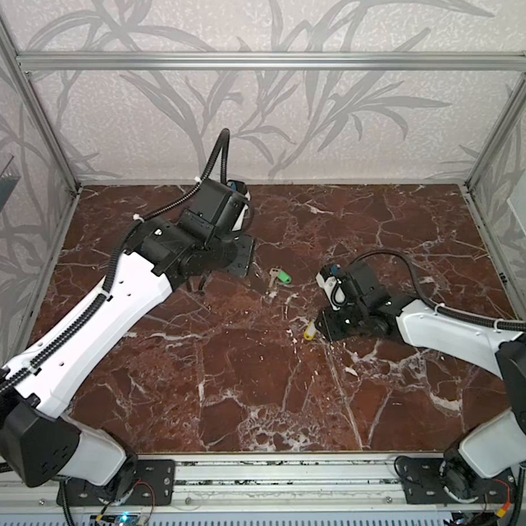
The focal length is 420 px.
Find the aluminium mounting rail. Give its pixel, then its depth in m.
(145, 479), 0.760 m
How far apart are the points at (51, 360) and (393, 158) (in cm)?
106.7
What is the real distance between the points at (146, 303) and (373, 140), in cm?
88.9
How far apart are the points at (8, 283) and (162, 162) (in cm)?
50.1
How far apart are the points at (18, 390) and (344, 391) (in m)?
0.643
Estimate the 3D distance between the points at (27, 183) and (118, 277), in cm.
73.4
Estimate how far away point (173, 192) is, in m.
1.218
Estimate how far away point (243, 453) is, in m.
0.797
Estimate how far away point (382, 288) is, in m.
0.736
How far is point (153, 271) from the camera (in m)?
0.477
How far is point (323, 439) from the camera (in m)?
0.804
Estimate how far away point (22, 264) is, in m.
1.028
